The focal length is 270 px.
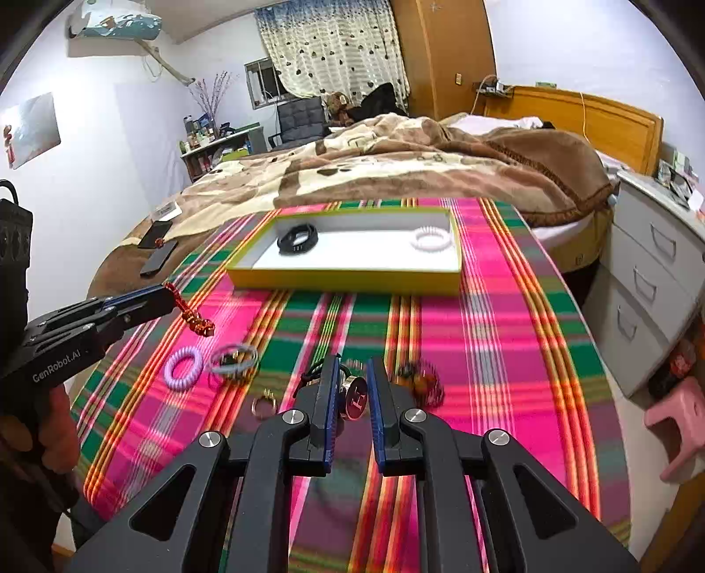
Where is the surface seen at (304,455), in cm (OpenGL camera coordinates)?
(-1.2, -4.2, -6.2)

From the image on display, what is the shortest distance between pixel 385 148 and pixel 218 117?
86.99 inches

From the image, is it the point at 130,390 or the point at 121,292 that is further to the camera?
the point at 121,292

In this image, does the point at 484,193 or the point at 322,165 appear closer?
the point at 484,193

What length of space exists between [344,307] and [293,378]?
0.09 meters

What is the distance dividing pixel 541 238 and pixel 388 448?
690mm

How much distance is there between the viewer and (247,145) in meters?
2.11

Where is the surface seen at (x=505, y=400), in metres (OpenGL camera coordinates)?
(0.118, -0.081, -0.172)

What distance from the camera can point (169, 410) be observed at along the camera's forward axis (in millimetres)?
203

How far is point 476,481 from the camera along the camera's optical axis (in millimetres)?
55

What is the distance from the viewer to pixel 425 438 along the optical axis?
0.207 feet

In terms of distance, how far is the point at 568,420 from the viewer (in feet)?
0.46

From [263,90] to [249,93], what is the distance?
5.84 inches

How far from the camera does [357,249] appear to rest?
14.29 inches

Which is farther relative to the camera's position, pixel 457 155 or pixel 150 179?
pixel 150 179

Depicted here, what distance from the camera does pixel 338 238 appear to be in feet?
1.30

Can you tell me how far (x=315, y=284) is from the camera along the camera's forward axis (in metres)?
0.30
